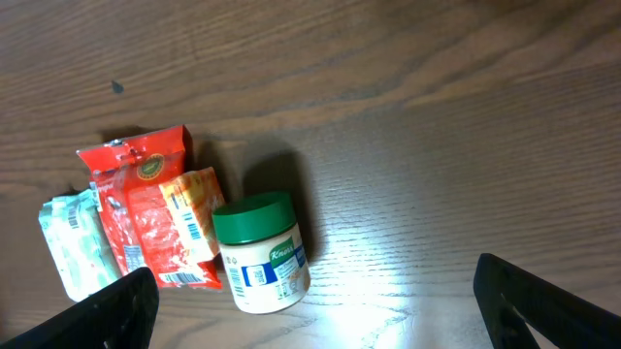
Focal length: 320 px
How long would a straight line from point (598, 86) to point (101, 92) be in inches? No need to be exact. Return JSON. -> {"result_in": 17}
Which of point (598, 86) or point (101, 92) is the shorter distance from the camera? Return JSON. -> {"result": "point (598, 86)"}
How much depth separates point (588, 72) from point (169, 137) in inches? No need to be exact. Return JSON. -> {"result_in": 3}
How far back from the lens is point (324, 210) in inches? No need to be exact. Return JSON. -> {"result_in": 11}
